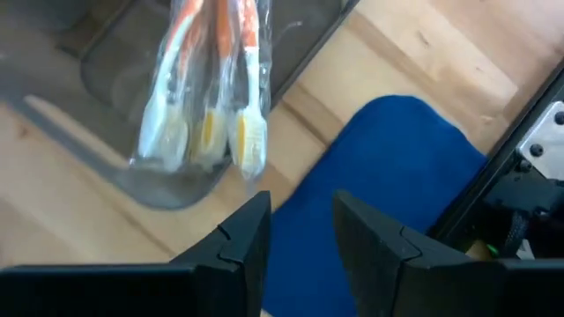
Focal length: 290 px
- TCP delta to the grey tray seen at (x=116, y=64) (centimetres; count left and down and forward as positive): (12, -5, 11)
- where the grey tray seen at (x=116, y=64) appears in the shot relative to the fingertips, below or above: above
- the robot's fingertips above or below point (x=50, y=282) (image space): above
